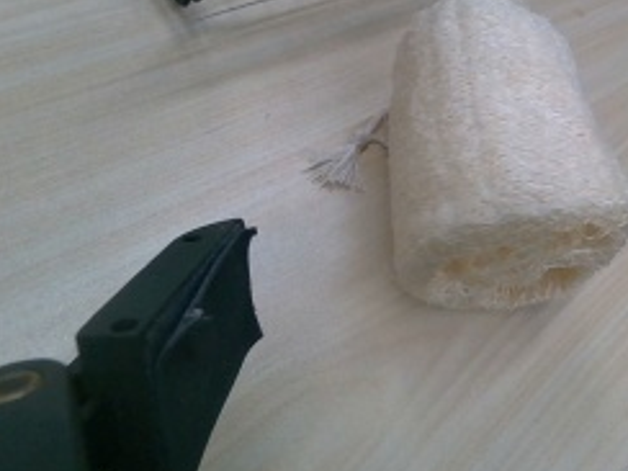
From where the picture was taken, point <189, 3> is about eighteen centimetres away.
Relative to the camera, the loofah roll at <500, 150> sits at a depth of thirteen centimetres.
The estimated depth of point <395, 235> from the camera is fifteen centimetres.
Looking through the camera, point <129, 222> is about sixteen centimetres away.
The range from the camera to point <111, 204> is sixteen centimetres.
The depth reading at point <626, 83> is twenty-five centimetres.
